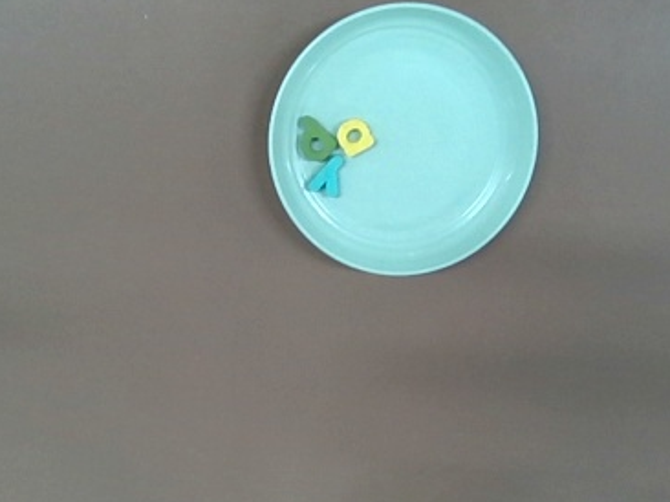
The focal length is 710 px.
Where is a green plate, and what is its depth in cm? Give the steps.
Position in the image: (458, 200)
Edges: (341, 263), (464, 17)
Size in the image = √((464 - 341)² + (263 - 17)²) = 275 px
Actual size ≈ 19.9 cm
Depth = focal length · actual size / size in the image = 710 · 19.9 / 275 = 51.4 cm
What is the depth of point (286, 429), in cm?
62.7
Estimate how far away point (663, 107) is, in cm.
54.0
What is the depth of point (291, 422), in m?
0.625
